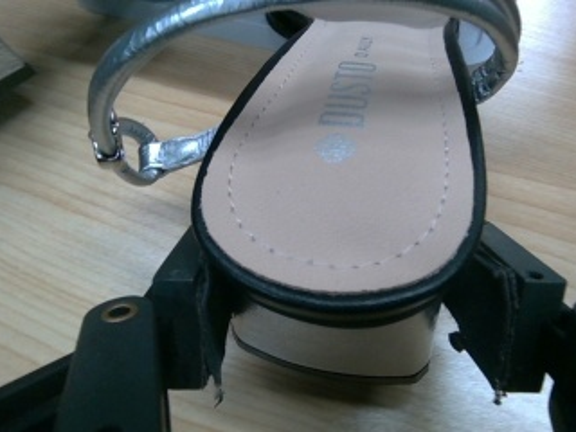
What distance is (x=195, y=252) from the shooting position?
7.5cm

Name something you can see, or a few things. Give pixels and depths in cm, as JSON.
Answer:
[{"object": "insole", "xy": [357, 152], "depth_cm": 7.4}]

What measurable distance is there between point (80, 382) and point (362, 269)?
1.64 inches

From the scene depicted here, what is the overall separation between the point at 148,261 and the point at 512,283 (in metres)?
0.112

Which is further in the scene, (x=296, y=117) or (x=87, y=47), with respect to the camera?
(x=87, y=47)

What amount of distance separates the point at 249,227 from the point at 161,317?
21mm

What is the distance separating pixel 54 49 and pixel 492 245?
23.0 cm

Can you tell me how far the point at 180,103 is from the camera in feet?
0.587

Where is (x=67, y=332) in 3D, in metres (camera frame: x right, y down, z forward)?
(-0.070, 0.037, 0.126)

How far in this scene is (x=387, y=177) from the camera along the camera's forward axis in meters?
0.070

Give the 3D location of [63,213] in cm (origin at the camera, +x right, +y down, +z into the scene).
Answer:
(-8.5, -0.1, 15.1)

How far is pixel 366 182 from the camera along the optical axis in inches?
2.75

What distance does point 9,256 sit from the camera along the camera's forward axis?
0.143 metres

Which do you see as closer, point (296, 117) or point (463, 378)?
point (296, 117)

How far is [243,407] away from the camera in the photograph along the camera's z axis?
0.360 feet

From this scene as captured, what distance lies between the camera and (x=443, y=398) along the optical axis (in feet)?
0.349

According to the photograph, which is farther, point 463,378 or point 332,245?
point 463,378

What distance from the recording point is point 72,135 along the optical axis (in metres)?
0.173
